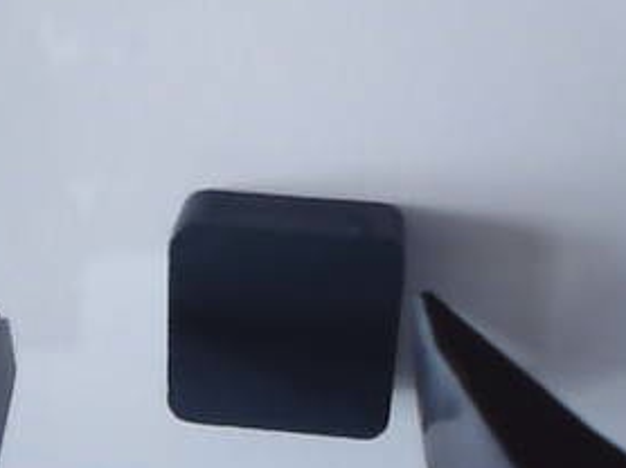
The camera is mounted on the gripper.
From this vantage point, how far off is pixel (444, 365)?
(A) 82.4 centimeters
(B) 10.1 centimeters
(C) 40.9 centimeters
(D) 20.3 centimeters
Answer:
(B) 10.1 centimeters
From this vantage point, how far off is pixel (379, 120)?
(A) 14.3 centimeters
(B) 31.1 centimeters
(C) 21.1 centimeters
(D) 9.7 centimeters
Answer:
(A) 14.3 centimeters
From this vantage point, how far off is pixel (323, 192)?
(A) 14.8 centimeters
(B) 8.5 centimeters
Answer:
(A) 14.8 centimeters
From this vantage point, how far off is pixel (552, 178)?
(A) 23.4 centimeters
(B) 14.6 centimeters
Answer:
(B) 14.6 centimeters
